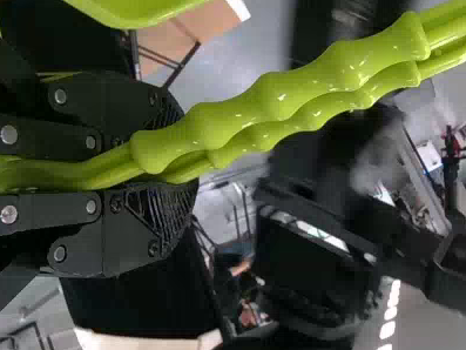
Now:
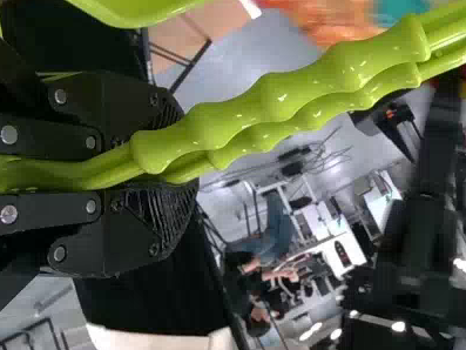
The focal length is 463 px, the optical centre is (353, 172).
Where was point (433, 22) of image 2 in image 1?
moved
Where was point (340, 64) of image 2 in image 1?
moved
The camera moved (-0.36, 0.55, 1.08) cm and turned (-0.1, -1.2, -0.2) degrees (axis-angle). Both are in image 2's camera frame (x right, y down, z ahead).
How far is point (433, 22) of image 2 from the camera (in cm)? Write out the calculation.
Same point in image 1: it moved, so can't triangulate
Estimated depth: about 14.5 cm
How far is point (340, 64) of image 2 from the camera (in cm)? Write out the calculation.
Same point in image 1: it moved, so can't triangulate
Estimated depth: about 14.0 cm
